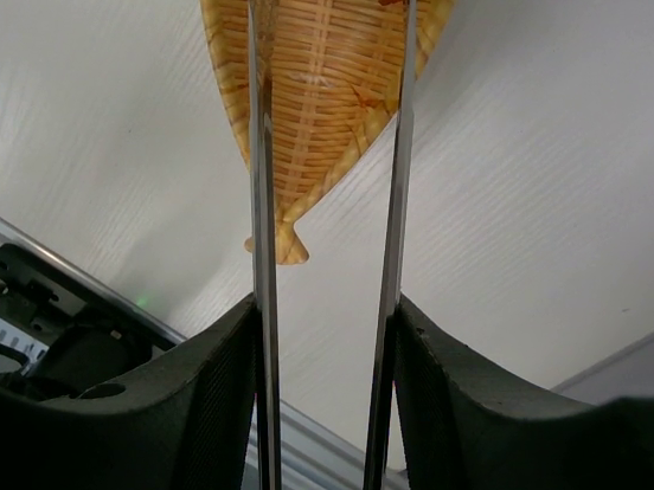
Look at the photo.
### Quick one: the surface at (396, 489) or the woven orange tray at (325, 66), which is farther out from the camera?
Probably the surface at (396, 489).

### The surface at (282, 102) is how far from the camera?
21.9 cm from the camera.

### Is the surface at (591, 47) less than 43 cm out from the lens?
Yes.

### Compute the depth of the surface at (333, 88) in camera coordinates.
21.8 cm.

### What's the depth to the surface at (141, 57)?
24.1 cm from the camera.

### Please identify which of the surface at (366, 101) and the surface at (297, 277) is nearest the camera.
The surface at (366, 101) is the nearer one.

### What's the as-the-crow-flies distance from the woven orange tray at (325, 66) to the surface at (141, 57)?
About 10.0 cm apart.

